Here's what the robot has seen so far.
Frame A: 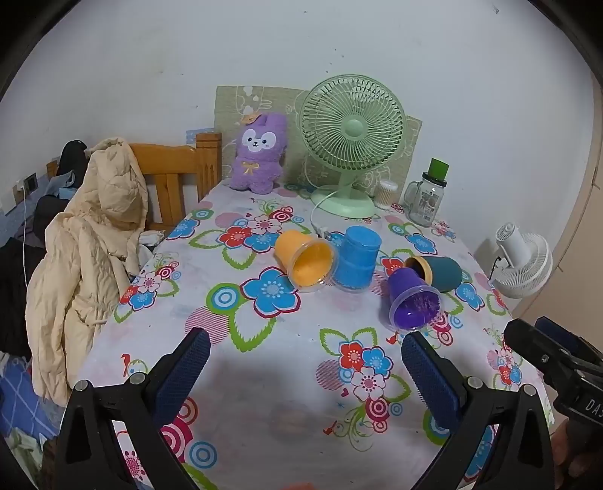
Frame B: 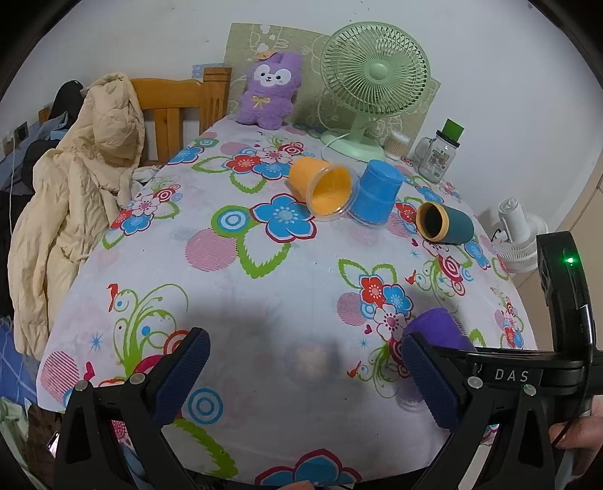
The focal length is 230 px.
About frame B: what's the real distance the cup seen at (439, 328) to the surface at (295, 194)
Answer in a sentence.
The distance separating the cup seen at (439, 328) and the surface at (295, 194) is roughly 10.1 inches.
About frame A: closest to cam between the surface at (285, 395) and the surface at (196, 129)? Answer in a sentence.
Of the two, the surface at (285, 395) and the surface at (196, 129), the one nearest the camera is the surface at (285, 395).
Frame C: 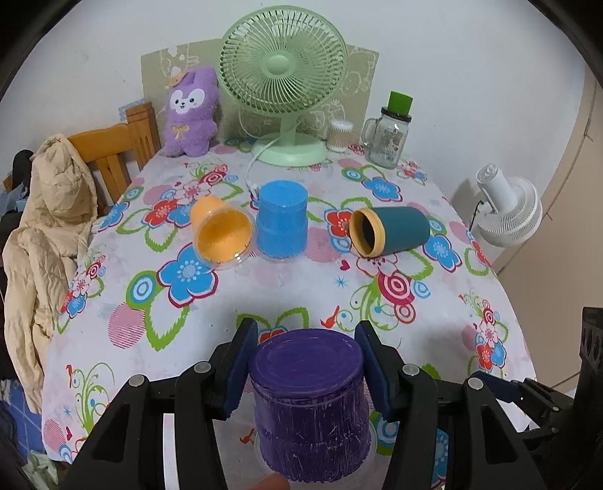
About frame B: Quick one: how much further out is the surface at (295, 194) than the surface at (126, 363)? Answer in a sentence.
Compared with the surface at (126, 363), the surface at (295, 194) is farther from the lens by 7.6 inches.
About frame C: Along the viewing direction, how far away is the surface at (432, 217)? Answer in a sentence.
From where the picture was taken, the surface at (432, 217) is about 15.5 inches away.
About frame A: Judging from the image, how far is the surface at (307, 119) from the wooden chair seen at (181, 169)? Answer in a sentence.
As the crow flies, the surface at (307, 119) to the wooden chair seen at (181, 169) is 16.7 inches.
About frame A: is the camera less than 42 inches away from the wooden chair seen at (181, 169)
yes
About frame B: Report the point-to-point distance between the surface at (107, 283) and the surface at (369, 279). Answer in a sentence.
Going straight from the surface at (107, 283) to the surface at (369, 279) covers 11.1 inches.
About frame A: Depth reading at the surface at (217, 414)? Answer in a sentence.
From the look of it, the surface at (217, 414) is 7.0 inches from the camera.
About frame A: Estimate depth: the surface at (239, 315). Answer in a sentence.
From the look of it, the surface at (239, 315) is 11.0 inches from the camera.
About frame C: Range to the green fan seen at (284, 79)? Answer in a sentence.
The scene depth at the green fan seen at (284, 79) is 11.0 inches.
